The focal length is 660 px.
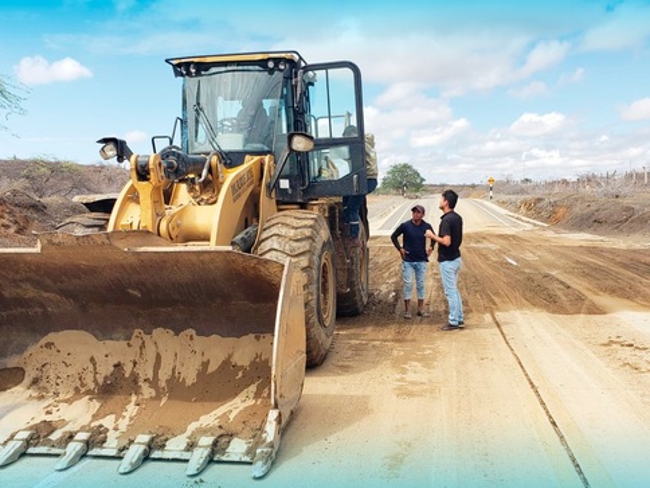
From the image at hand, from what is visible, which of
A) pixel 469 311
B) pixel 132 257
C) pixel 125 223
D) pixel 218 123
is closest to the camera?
pixel 132 257

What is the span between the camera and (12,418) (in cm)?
478

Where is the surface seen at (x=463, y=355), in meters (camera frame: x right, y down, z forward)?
(1.48, 1.19, 6.93)

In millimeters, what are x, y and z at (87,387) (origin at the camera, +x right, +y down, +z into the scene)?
(-1826, 1108, 5132)

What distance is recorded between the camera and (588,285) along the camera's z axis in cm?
1170

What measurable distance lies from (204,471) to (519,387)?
294cm

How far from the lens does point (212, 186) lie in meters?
6.39

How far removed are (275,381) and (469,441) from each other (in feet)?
4.68

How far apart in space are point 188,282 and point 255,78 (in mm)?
3135

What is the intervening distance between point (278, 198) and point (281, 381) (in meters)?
3.50

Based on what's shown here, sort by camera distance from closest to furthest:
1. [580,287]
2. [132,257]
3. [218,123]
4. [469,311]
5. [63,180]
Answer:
[132,257]
[218,123]
[469,311]
[580,287]
[63,180]

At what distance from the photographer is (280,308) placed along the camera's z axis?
441 cm

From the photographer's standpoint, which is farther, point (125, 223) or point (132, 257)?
point (125, 223)

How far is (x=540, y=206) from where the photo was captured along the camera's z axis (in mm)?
41073

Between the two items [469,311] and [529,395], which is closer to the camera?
[529,395]

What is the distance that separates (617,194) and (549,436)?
37.5 metres

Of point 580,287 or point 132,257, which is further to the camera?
point 580,287

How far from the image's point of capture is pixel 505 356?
6.84 meters

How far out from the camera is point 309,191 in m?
7.86

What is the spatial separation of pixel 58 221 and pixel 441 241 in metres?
13.1

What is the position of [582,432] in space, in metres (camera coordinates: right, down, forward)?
(1.84, 1.35, 4.63)

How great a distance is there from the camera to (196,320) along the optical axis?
17.6 feet

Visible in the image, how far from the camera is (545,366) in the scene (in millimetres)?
6448
